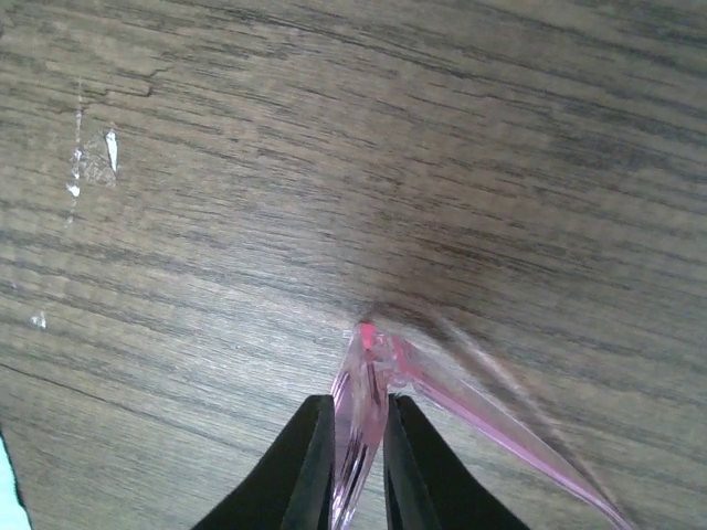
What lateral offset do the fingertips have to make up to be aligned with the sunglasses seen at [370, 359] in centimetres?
right by 0.3
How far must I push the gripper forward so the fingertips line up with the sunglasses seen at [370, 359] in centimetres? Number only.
2.4
